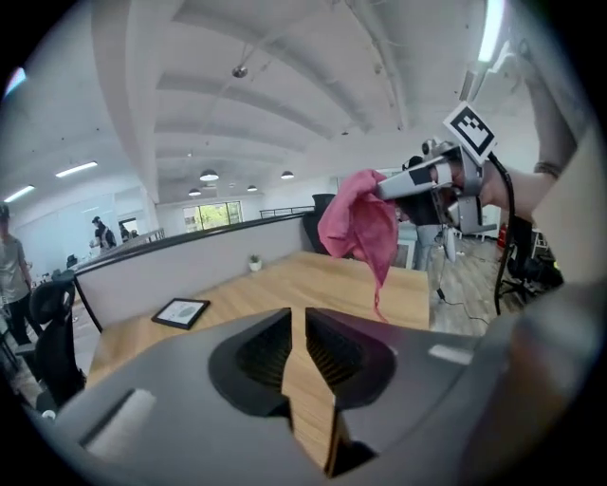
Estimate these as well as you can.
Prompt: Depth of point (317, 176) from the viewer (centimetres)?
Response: 528

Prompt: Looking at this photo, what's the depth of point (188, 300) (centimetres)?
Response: 49

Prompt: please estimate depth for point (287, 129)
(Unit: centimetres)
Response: 388

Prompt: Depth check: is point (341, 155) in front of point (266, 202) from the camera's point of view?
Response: Yes

